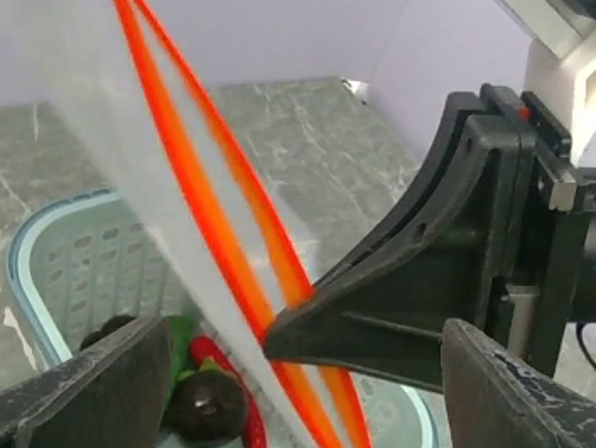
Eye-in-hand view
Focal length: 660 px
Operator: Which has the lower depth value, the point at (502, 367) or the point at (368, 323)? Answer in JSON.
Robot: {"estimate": "point at (502, 367)"}
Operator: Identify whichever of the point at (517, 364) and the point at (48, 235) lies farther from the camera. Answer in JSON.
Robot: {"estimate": "point at (48, 235)"}
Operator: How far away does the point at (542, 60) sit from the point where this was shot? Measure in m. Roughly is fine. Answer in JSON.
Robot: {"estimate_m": 0.21}
